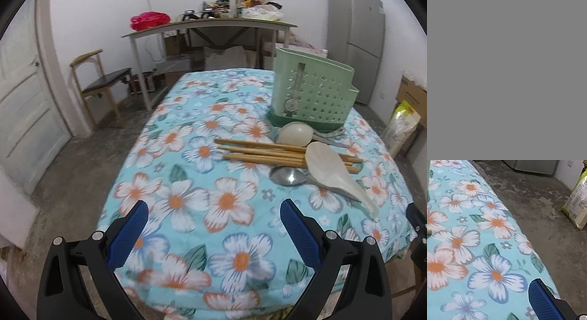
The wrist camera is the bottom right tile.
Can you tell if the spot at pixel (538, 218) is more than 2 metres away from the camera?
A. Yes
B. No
B. No
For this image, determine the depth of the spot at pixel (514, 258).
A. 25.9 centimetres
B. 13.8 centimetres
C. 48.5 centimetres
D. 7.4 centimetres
A. 25.9 centimetres
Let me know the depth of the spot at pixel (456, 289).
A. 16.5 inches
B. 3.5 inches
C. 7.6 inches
C. 7.6 inches
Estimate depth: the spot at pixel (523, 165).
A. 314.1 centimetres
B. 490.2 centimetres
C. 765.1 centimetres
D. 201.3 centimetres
D. 201.3 centimetres
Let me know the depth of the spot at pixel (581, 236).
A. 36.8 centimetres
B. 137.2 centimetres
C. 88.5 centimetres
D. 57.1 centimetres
B. 137.2 centimetres
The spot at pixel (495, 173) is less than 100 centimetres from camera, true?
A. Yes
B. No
B. No
